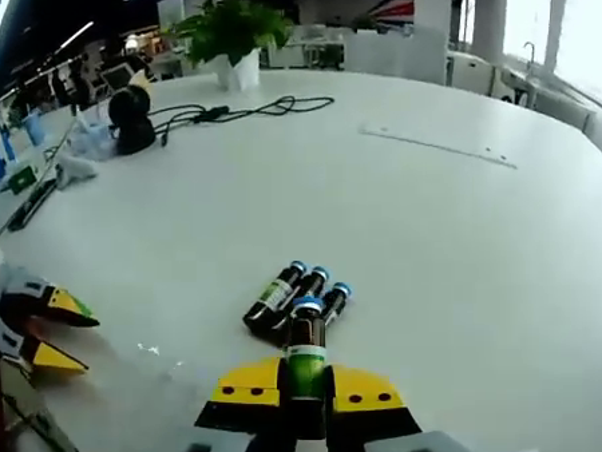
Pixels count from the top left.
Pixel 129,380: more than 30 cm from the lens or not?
no
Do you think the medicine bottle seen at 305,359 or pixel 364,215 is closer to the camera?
the medicine bottle seen at 305,359
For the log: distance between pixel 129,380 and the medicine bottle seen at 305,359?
about 16.6 cm
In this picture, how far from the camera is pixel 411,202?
about 31.2 cm
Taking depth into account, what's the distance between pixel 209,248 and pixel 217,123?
about 39.2 cm
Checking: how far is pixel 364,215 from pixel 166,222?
about 23.1 cm
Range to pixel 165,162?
about 44.3 cm
